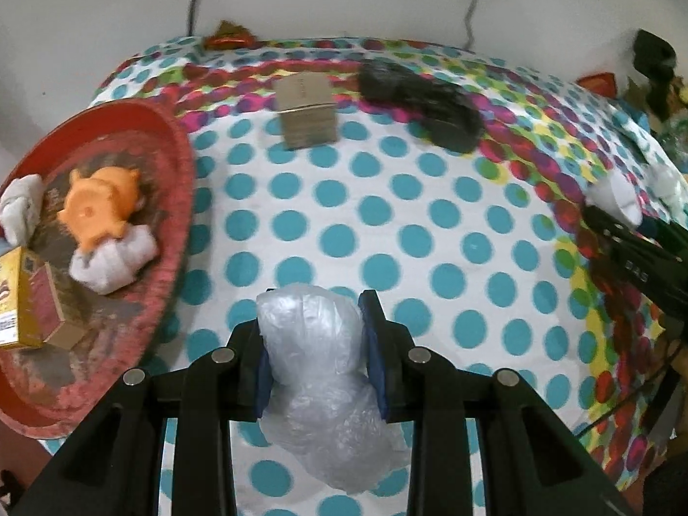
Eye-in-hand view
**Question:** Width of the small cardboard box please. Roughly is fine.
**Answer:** ~4 cm

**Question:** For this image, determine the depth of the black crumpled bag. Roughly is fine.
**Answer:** ~21 cm

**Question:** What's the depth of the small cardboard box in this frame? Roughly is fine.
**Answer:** ~21 cm

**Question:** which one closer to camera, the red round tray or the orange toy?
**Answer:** the orange toy

